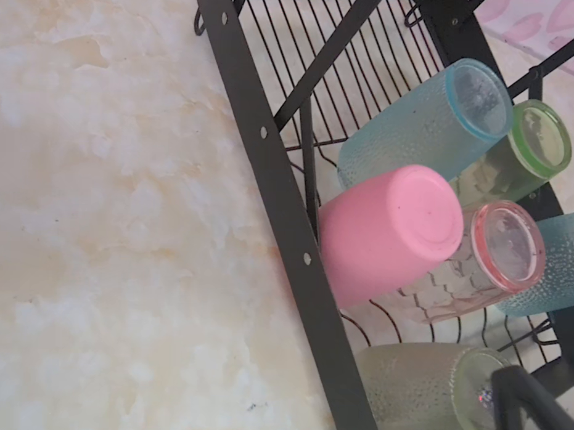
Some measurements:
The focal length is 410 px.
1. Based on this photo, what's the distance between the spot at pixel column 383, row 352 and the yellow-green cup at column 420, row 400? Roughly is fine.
49mm
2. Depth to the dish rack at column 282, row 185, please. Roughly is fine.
308mm
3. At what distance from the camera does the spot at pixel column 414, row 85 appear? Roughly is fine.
505mm
